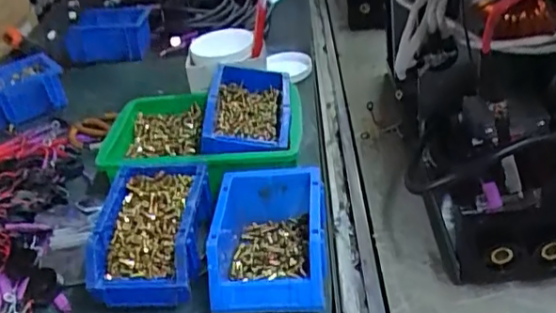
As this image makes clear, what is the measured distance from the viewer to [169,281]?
21.34 inches

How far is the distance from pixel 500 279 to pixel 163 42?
789mm

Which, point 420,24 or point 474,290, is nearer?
point 474,290

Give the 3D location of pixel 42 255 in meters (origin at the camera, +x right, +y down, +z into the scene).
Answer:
(-0.259, 0.109, 0.616)

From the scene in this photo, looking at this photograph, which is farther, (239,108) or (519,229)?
(239,108)

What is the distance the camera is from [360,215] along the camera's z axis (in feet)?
2.279

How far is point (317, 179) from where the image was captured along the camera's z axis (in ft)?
1.984

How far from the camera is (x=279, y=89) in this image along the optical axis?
766 mm

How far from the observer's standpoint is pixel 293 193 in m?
0.634

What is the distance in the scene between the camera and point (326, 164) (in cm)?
81.1

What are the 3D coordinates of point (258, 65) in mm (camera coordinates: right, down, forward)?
(-29, -132, 810)

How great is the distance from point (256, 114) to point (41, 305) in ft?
1.114

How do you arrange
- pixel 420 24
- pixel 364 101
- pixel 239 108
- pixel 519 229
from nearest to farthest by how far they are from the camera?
1. pixel 519 229
2. pixel 420 24
3. pixel 239 108
4. pixel 364 101

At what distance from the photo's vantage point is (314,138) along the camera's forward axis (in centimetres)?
80.6

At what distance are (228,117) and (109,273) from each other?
0.861ft

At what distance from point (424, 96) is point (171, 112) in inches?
13.92

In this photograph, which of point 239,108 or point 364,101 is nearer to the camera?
point 239,108

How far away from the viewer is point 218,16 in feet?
4.436

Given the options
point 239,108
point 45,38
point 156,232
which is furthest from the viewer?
point 45,38

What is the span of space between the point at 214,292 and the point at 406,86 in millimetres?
470

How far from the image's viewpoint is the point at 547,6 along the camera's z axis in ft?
1.725

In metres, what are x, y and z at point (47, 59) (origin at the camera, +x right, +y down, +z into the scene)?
(-0.387, -0.163, 0.936)

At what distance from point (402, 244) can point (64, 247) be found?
0.385m
